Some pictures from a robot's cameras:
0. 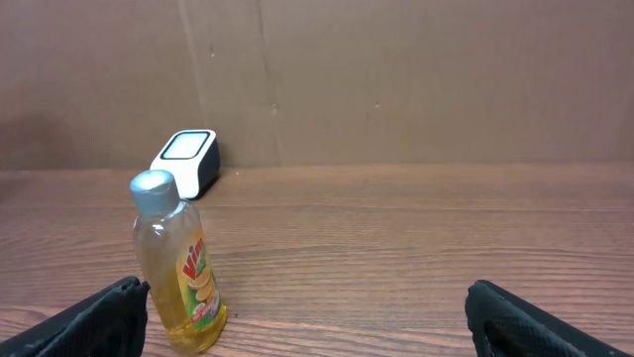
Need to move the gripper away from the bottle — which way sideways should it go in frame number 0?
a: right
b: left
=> a
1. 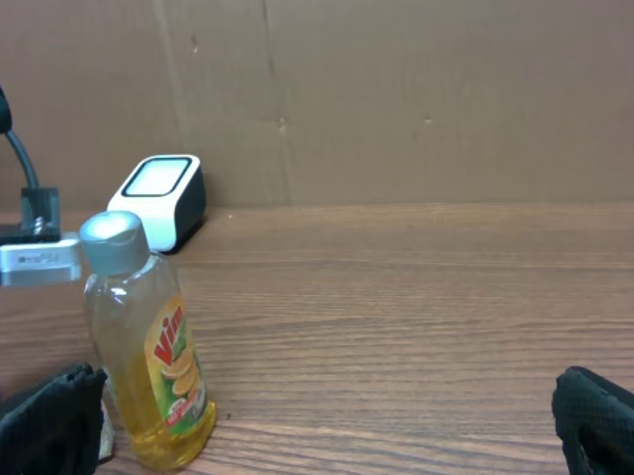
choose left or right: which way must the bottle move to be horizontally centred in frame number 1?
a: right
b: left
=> a
